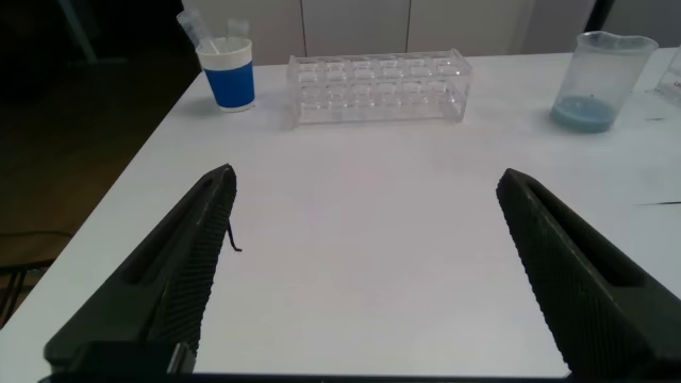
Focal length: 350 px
- What's the span of the blue-and-white paper cup along its longest direction? Answer in centimeters. Roughly is fine.
= 10
- How wide does the hand have to open to take the blue-and-white paper cup? Answer in centimeters. Roughly is fine.
= 6
- please estimate depth for the blue-and-white paper cup
Answer in centimeters. Roughly is fine.
= 47
